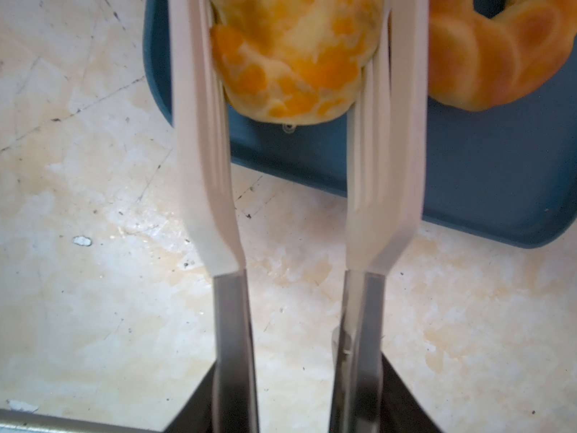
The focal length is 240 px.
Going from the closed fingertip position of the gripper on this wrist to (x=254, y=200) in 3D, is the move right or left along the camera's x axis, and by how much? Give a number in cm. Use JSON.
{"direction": "left", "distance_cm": 2.0}

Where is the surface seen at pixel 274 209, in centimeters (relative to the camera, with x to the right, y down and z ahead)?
(-0.7, -0.4, 13.5)

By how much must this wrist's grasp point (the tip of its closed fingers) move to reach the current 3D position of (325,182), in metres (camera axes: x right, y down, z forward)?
(0.018, -0.066, 0.033)

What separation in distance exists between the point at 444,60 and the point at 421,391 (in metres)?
0.229

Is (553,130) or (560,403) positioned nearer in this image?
(553,130)

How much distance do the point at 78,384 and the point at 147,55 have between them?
0.170m

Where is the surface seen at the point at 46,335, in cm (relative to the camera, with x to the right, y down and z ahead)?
(-12.8, 5.9, 13.4)

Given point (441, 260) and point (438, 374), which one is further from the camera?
point (438, 374)

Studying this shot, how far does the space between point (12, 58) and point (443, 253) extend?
9.48 inches

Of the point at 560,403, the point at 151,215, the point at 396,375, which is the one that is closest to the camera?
the point at 396,375

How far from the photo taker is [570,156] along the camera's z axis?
15.4 cm

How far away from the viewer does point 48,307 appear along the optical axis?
0.130 m

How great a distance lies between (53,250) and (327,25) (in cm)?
15.2

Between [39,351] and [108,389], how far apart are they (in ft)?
0.134

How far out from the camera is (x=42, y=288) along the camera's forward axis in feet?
0.414

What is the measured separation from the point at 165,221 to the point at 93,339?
0.077m

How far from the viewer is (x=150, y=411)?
0.160 m

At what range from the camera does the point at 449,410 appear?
21.8cm

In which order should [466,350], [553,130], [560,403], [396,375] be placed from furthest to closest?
[560,403] > [466,350] > [553,130] > [396,375]

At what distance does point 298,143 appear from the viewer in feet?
0.405

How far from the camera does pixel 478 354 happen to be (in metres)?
0.203

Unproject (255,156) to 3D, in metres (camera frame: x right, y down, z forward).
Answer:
(-0.016, -0.028, 0.121)

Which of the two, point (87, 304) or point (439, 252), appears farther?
point (439, 252)

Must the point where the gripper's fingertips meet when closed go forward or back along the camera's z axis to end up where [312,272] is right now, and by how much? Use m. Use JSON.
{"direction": "forward", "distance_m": 0.055}

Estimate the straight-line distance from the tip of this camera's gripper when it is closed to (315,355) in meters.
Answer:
0.088

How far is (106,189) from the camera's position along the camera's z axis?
118 mm

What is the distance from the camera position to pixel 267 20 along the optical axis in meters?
0.069
